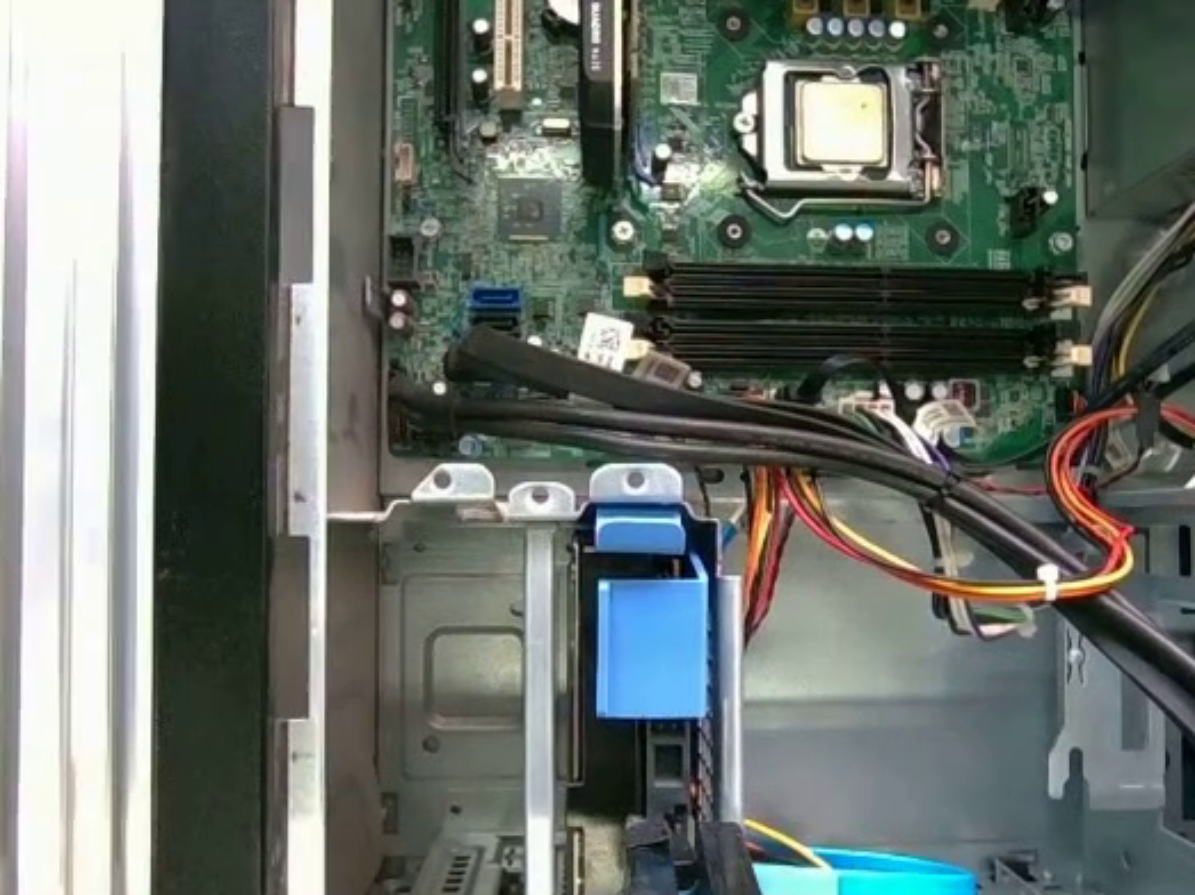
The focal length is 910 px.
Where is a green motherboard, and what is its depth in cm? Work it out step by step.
Pixel: (496, 211)
Opposite edges: (389, 162), (1075, 162)
Size in pixels = 1075 - 389 = 686 px
Real size ~ 24.4 cm
Distance = focal length * real size / size in pixels = 910 * 24.4 / 686 = 32.4 cm
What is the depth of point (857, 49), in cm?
31.9
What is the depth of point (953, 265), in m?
0.320
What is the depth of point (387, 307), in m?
0.306
